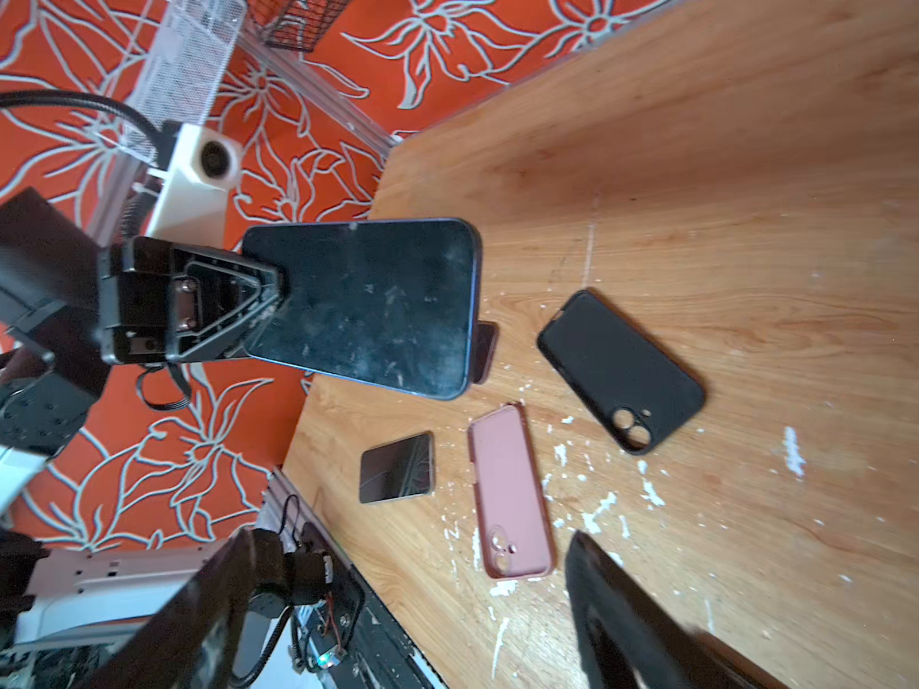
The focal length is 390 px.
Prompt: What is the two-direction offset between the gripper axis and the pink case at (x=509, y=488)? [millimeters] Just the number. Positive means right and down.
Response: [105, 221]

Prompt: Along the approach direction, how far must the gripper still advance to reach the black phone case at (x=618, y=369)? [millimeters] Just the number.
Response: 232

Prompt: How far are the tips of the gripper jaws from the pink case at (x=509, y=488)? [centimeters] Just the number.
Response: 33.0

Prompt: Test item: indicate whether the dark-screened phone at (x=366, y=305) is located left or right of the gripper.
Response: left

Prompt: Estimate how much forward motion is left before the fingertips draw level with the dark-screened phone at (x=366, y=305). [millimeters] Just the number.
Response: 106

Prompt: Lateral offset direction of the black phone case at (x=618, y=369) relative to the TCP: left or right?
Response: right

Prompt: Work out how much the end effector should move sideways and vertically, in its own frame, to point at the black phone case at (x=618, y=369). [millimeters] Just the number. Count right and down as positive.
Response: [192, 96]

